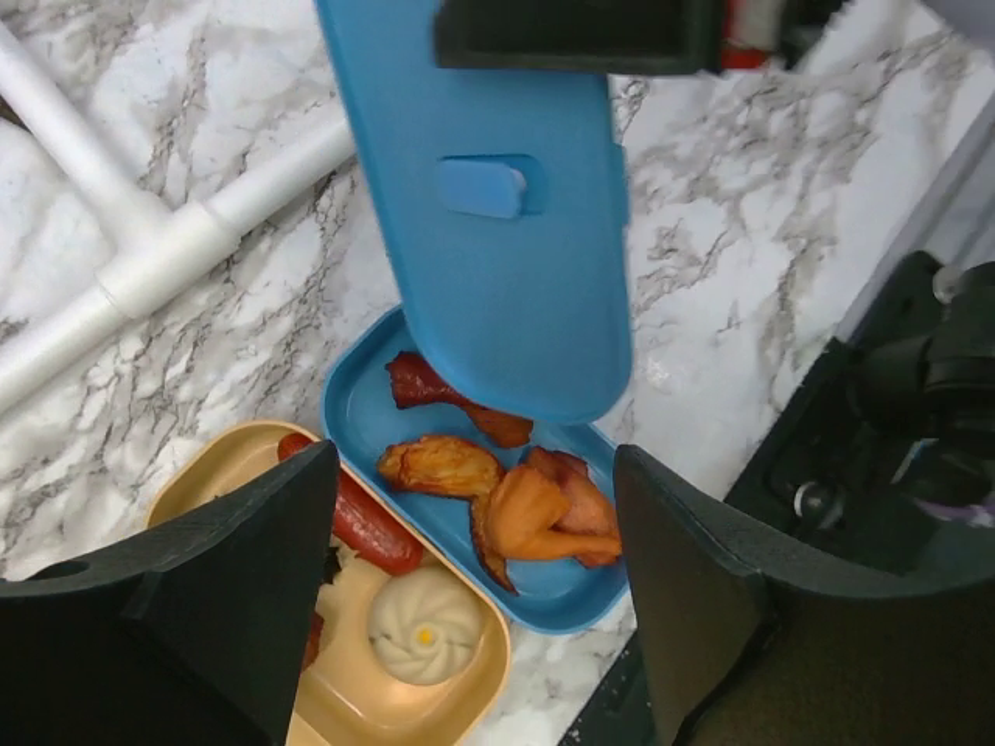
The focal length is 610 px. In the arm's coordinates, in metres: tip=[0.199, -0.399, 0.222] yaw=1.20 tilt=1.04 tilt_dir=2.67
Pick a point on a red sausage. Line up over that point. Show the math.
Red sausage: at (370, 532)
Where the gripper would land: (434, 469)
Offset right in the picture ≈ -0.032 m
Offset up in the picture ≈ -0.032 m
Picture right, in the arm's axes = (cos(yaw), sin(yaw)) = (cos(1.20), sin(1.20)) = (0.362, 0.932)
Picture up, in the arm's axes = (-sin(yaw), cos(yaw)) = (-0.932, 0.362)
Move = offset right * picture right + offset up * picture up = -0.032 * (0.362, 0.932) + (-0.032) * (-0.932, 0.362) = (0.018, -0.041) m
Target = tip + move = (0.199, -0.399) + (0.018, -0.041) = (0.217, -0.440) m
Distance to move = sqrt(0.018^2 + (-0.041)^2) = 0.045 m
Lined up already (within 0.02 m)? 0.045 >= 0.02, so no
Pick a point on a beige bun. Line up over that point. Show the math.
Beige bun: at (417, 625)
Where the gripper would land: (434, 469)
Offset right in the picture ≈ -0.008 m
Offset up in the picture ≈ -0.077 m
Picture right, in the arm's axes = (cos(yaw), sin(yaw)) = (cos(1.20), sin(1.20)) = (0.362, 0.932)
Picture up, in the arm's axes = (-sin(yaw), cos(yaw)) = (-0.932, 0.362)
Move = offset right * picture right + offset up * picture up = -0.008 * (0.362, 0.932) + (-0.077) * (-0.932, 0.362) = (0.069, -0.035) m
Target = tip + move = (0.199, -0.399) + (0.069, -0.035) = (0.268, -0.434) m
Distance to move = sqrt(0.069^2 + (-0.035)^2) = 0.077 m
Lined up already (within 0.02 m)? 0.077 >= 0.02, so no
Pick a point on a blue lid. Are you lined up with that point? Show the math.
Blue lid: at (482, 202)
Where the gripper would land: (434, 469)
Offset right in the picture ≈ 0.007 m
Offset up in the picture ≈ 0.086 m
Picture right, in the arm's axes = (cos(yaw), sin(yaw)) = (cos(1.20), sin(1.20)) = (0.362, 0.932)
Picture up, in the arm's axes = (-sin(yaw), cos(yaw)) = (-0.932, 0.362)
Move = offset right * picture right + offset up * picture up = 0.007 * (0.362, 0.932) + 0.086 * (-0.932, 0.362) = (-0.078, 0.038) m
Target = tip + move = (0.199, -0.399) + (-0.078, 0.038) = (0.121, -0.361) m
Distance to move = sqrt((-0.078)^2 + 0.038^2) = 0.087 m
Lined up (within 0.02 m)? 0.087 >= 0.02, so no
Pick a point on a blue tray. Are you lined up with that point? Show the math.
Blue tray: at (350, 407)
Where the gripper would land: (434, 469)
Offset right in the picture ≈ -0.046 m
Offset up in the picture ≈ 0.035 m
Picture right, in the arm's axes = (cos(yaw), sin(yaw)) = (cos(1.20), sin(1.20)) = (0.362, 0.932)
Picture up, in the arm's axes = (-sin(yaw), cos(yaw)) = (-0.932, 0.362)
Move = offset right * picture right + offset up * picture up = -0.046 * (0.362, 0.932) + 0.035 * (-0.932, 0.362) = (-0.049, -0.030) m
Target = tip + move = (0.199, -0.399) + (-0.049, -0.030) = (0.150, -0.429) m
Distance to move = sqrt((-0.049)^2 + (-0.030)^2) = 0.057 m
Lined up (within 0.02 m)? 0.057 >= 0.02, so no
